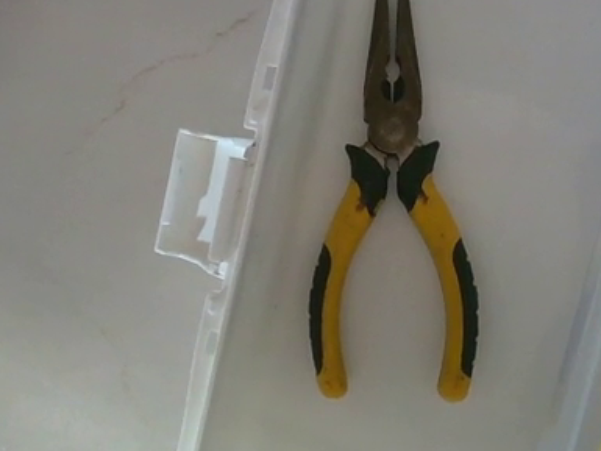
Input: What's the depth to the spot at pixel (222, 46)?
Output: It's 25.1 centimetres away.
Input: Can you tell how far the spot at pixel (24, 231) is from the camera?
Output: Roughly 26.6 centimetres.
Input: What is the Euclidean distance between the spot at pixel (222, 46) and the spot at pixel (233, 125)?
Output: That's roughly 3.3 centimetres.
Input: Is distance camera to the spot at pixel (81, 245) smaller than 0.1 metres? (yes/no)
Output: No
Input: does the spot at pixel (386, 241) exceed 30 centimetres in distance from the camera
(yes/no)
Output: No
